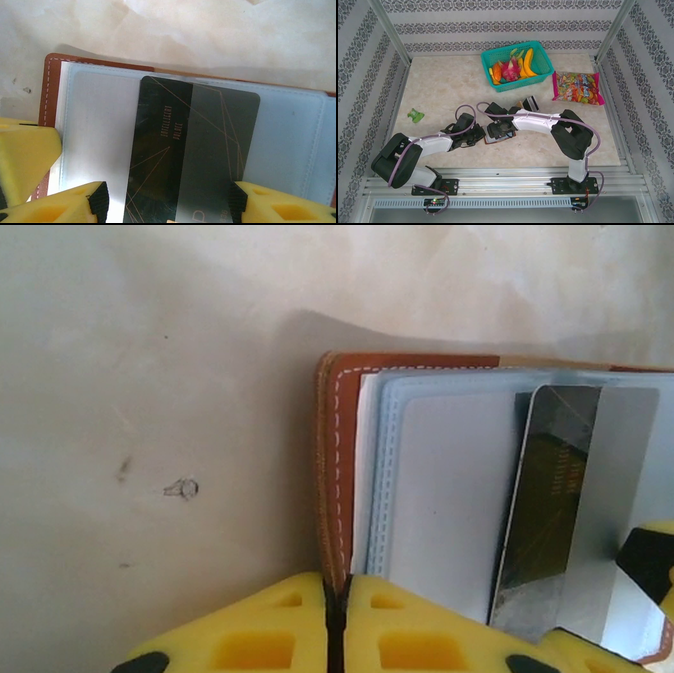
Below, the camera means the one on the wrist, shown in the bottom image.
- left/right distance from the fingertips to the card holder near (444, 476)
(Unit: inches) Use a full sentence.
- Centering the tool tip on the card holder near (444, 476) calls for a sideways translation of 0.9in to the right.
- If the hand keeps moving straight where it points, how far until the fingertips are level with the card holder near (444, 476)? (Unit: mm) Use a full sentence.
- The card holder near (444, 476) lies ahead of the gripper tips, along the gripper axis, by 18mm.
